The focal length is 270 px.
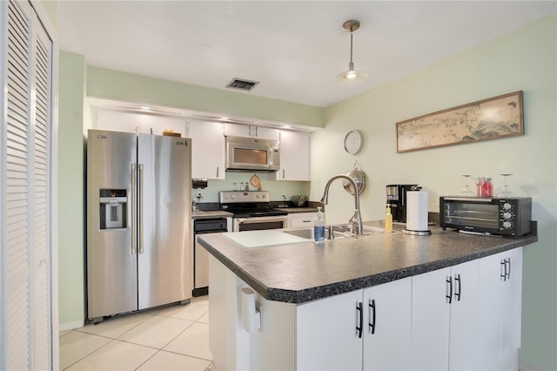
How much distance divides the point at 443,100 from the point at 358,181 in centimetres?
121

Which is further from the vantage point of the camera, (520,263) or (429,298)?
(520,263)

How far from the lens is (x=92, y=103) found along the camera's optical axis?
2.77m

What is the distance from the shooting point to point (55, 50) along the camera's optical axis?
5.09 feet

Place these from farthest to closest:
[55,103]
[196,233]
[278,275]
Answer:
1. [196,233]
2. [55,103]
3. [278,275]

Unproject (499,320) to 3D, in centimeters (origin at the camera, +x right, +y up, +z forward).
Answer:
(135, -82, 164)

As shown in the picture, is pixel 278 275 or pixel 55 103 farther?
pixel 55 103

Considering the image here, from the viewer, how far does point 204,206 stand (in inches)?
143

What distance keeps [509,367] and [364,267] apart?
156 cm

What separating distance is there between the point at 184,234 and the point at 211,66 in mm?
1724

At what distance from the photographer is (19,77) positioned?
1.10 metres

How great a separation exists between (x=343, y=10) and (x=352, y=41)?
0.40 m

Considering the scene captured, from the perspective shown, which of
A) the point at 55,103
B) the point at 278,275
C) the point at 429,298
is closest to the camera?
the point at 278,275

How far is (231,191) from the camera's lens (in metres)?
3.80

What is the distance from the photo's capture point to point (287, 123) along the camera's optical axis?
3.72 metres

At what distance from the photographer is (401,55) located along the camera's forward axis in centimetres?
237

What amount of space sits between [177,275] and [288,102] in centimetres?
259

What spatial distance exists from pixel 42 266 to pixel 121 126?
6.30 ft

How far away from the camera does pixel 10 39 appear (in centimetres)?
102

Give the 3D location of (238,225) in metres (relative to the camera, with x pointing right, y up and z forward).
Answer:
(-0.48, -0.47, 3.23)

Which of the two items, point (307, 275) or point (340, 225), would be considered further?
point (340, 225)

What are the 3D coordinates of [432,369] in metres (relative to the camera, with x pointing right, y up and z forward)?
(0.73, -0.87, 1.28)

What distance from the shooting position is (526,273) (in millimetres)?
1881
